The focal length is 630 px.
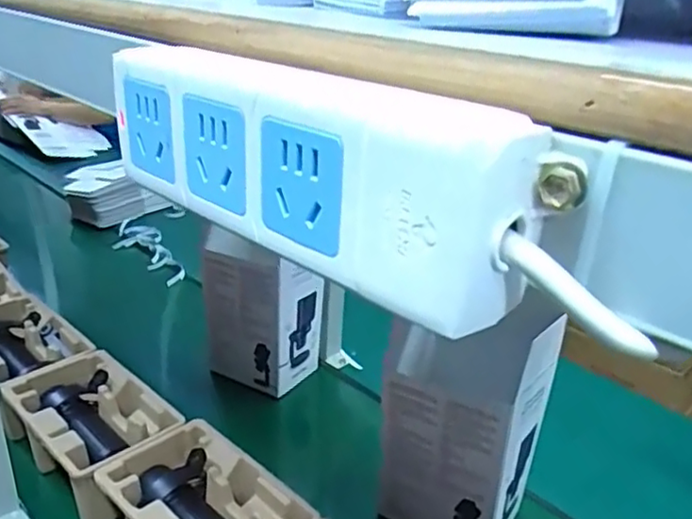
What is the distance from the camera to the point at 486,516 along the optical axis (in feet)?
2.30

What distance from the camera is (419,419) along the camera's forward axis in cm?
70.2

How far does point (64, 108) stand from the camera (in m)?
2.05

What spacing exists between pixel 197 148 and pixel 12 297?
0.97 meters

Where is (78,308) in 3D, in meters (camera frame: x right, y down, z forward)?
(-0.702, 0.127, 1.658)

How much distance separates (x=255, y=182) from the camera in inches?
7.59

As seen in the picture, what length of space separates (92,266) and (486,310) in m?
1.58

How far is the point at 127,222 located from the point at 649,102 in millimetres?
1513

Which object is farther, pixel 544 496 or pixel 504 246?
pixel 544 496

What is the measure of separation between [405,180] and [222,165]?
77mm

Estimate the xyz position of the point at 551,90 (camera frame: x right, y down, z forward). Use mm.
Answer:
(50, -41, 153)

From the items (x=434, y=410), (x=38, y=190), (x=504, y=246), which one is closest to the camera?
(x=504, y=246)

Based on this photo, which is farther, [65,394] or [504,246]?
[65,394]

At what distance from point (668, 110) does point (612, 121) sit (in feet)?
0.04

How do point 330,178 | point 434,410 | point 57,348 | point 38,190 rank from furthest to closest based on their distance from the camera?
point 38,190
point 57,348
point 434,410
point 330,178

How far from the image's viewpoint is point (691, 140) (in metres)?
0.13

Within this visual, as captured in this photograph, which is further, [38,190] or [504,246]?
[38,190]

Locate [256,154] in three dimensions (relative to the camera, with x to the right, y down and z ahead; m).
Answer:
(-0.027, -0.032, 0.189)

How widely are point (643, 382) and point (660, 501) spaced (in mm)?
894

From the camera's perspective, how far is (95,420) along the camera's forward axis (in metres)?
0.82

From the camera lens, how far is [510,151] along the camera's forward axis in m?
0.14

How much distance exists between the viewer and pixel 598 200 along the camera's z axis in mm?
149

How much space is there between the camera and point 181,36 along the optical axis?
26.1 cm
